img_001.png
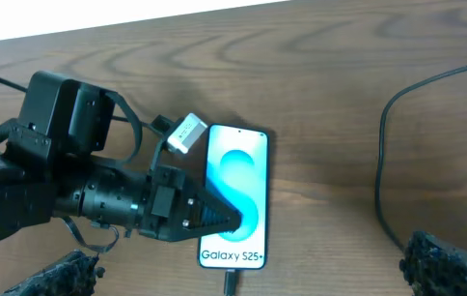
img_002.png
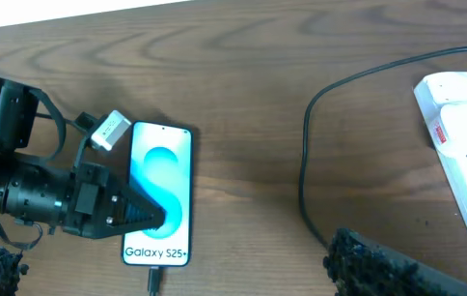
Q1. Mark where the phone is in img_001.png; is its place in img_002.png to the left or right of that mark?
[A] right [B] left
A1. [B] left

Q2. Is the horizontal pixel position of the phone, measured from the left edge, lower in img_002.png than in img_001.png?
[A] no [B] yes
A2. [B] yes

